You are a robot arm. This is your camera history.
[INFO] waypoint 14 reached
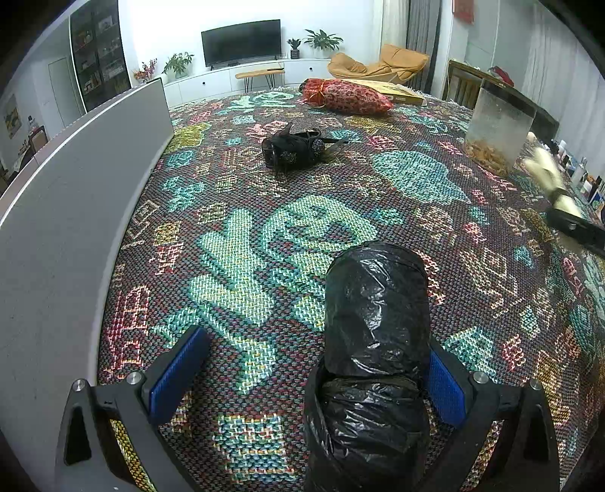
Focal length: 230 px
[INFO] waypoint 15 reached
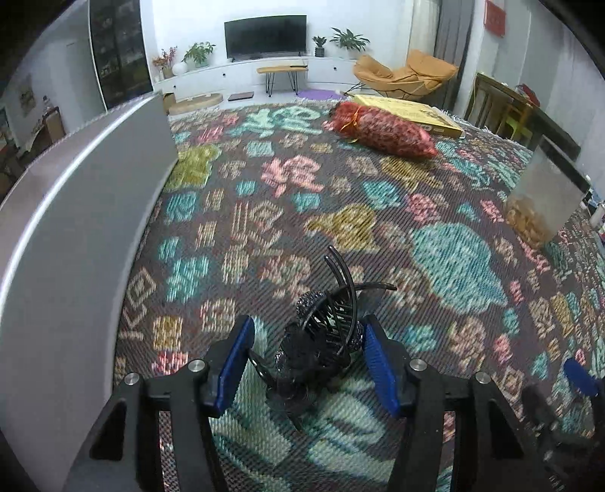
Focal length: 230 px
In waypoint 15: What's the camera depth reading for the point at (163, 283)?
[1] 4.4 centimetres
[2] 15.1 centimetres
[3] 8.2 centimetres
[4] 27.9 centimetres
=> [2]
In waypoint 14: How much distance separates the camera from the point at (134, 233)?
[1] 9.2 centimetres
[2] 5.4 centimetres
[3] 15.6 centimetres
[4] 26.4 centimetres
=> [3]
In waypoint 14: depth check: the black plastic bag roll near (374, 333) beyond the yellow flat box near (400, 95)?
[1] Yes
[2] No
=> [2]
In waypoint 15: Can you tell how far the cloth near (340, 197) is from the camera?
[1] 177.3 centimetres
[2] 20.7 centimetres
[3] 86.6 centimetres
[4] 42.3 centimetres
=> [2]
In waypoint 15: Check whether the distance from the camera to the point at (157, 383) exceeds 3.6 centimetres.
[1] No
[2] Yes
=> [2]
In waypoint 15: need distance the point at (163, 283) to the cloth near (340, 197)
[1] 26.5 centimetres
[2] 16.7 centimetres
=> [2]
